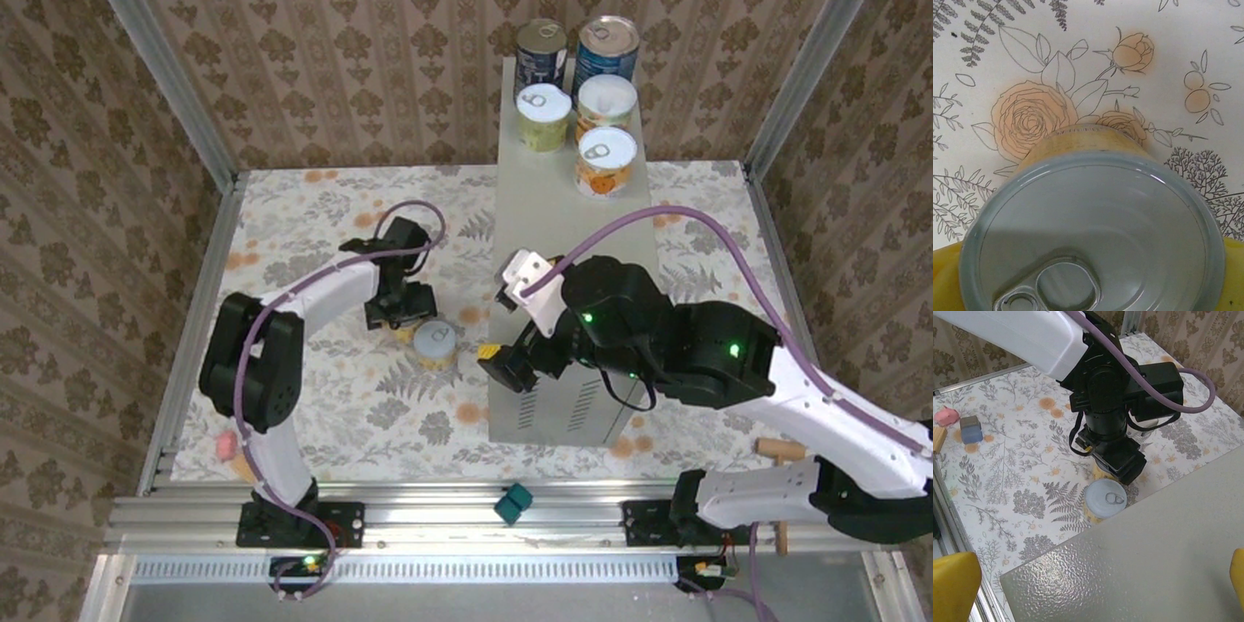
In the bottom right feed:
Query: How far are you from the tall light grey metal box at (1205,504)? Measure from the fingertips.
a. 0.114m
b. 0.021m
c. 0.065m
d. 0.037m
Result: c.
